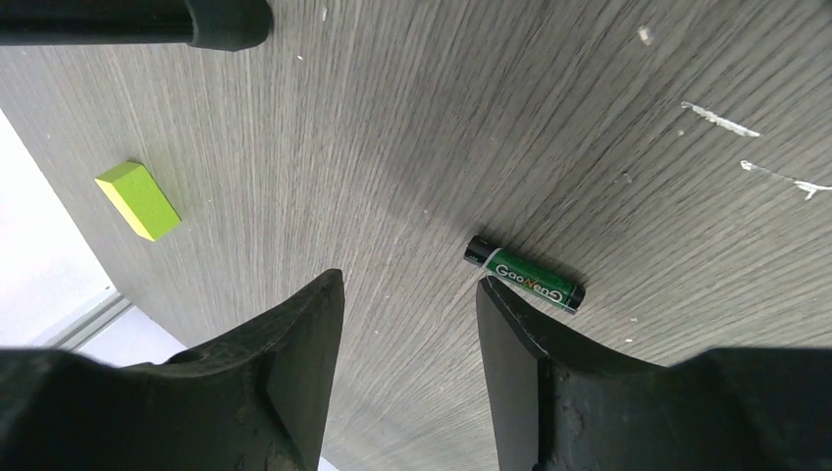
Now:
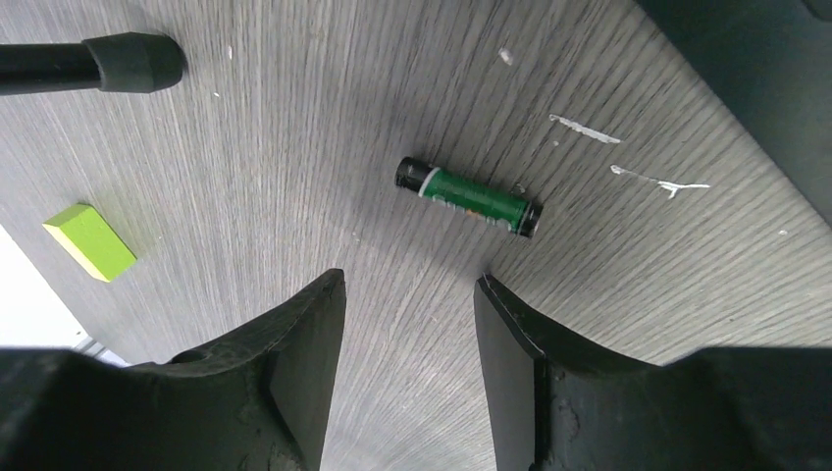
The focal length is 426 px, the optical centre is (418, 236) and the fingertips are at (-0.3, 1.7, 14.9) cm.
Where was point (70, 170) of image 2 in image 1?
[125, 126]
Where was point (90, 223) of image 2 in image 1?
[140, 181]
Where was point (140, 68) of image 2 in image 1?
[231, 24]
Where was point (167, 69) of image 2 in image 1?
[256, 27]
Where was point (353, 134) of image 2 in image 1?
[447, 109]
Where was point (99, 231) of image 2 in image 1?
[148, 189]
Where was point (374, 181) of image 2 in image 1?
[460, 159]
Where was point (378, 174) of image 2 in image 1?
[466, 152]
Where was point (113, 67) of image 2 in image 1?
[206, 22]
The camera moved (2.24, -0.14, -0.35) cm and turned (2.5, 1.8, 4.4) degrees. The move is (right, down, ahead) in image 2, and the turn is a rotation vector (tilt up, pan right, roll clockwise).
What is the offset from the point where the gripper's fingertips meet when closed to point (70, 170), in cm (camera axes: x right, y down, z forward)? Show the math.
In image 1: (125, 126)
Lens distortion: small
Without the rotation = (125, 126) rotated by (-2.5, -1.8, -4.4) degrees = (101, 167)
Parallax in x = 101 - 70 = 31 px
Pixels from centre = 101 - 418 = -317 px
Depth = (focal length * move right - pixels from centre * move ahead) / parallax = (426 * 2.24 - (-317) * (-0.35)) / 31 = (954.24 - 110.95) / 31 = 843.29 / 31 = 27.2 cm
Right of the camera: about -22.6 cm
Down from the camera: about -4.3 cm
Offset = (right, down, depth) - fingertips = (-22.6, -4.3, 27.2) - (-0.3, 1.7, 14.9) = (-22.3, -6.0, 12.3) cm
Between the fingers? no
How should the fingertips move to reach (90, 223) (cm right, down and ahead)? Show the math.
In image 1: (140, 181)
Lens distortion: small
Without the rotation = (140, 181) rotated by (-2.5, -1.8, -4.4) degrees = (119, 221)
Parallax in x = 119 - 90 = 29 px
Pixels from centre = 119 - 418 = -299 px
Depth = (focal length * move right - pixels from centre * move ahead) / parallax = (426 * 2.24 - (-299) * (-0.35)) / 29 = (954.24 - 104.65) / 29 = 849.59 / 29 = 29.3 cm
Right of the camera: about -22.9 cm
Down from the camera: about -0.9 cm
Offset = (right, down, depth) - fingertips = (-22.9, -0.9, 29.3) - (-0.3, 1.7, 14.9) = (-22.6, -2.6, 14.4) cm
Between the fingers? no
